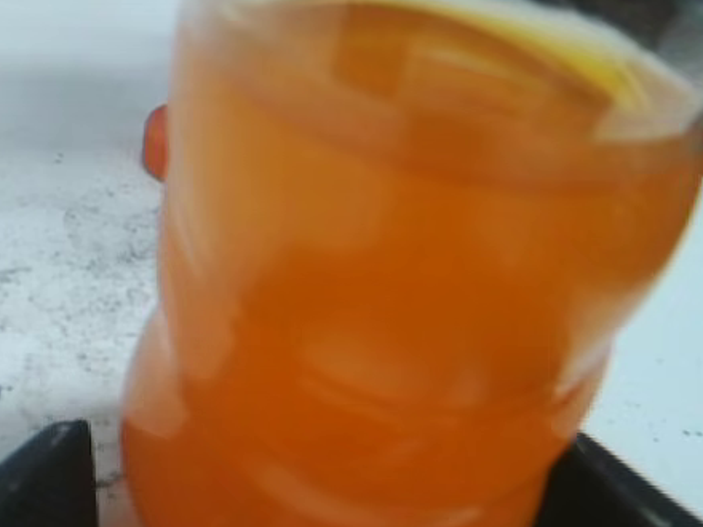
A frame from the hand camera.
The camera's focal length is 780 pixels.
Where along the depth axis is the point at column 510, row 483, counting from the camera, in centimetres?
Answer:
I'd estimate 11.0 centimetres.
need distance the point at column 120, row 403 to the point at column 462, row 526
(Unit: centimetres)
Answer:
7.0 centimetres or so.
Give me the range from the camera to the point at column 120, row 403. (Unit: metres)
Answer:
0.144 metres from the camera.
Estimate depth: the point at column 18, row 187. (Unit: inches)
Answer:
I'd say 7.7 inches.
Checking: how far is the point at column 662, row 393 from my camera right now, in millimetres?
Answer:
Roughly 184 millimetres.
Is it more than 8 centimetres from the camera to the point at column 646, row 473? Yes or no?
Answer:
Yes.
